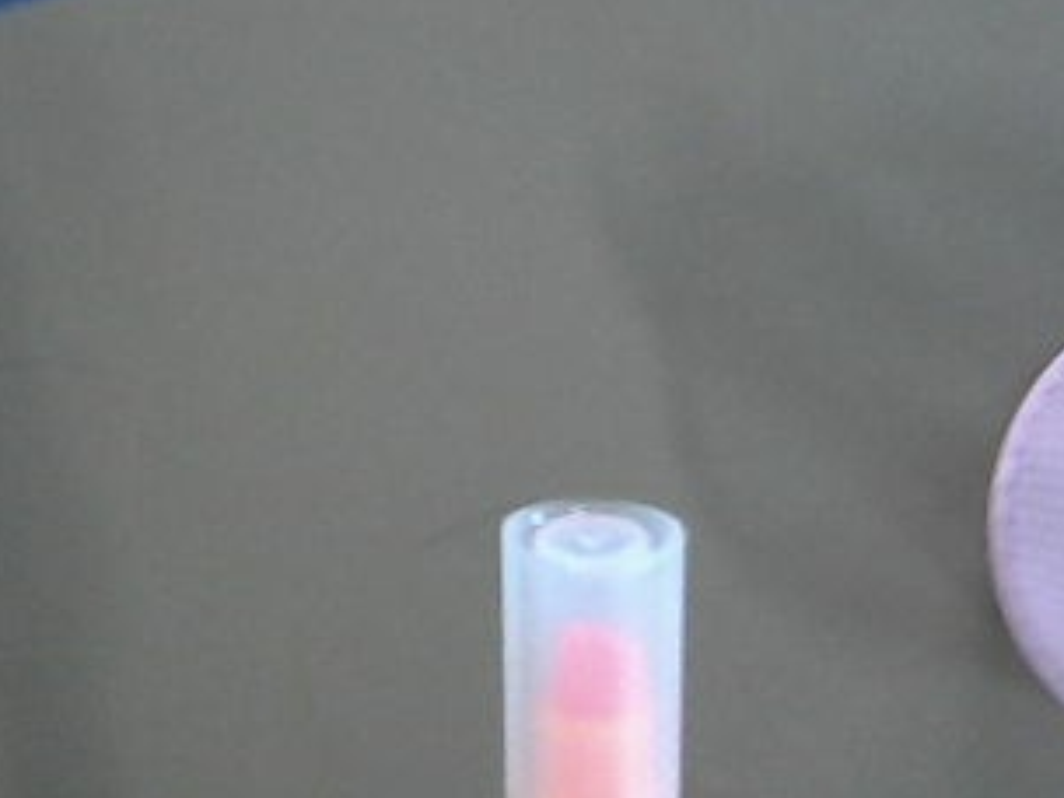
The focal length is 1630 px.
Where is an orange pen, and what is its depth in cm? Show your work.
Position in the image: (593, 568)
Endpoints: (509, 792), (677, 792)
Span in pixels = 677 - 509 = 168 px
Real span: about 1.5 cm
Depth = focal length * real span / span in pixels = 1630 * 1.5 / 168 = 14.6 cm
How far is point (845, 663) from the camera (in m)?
0.30
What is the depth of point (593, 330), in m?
0.30
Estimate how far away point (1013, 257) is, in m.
0.31
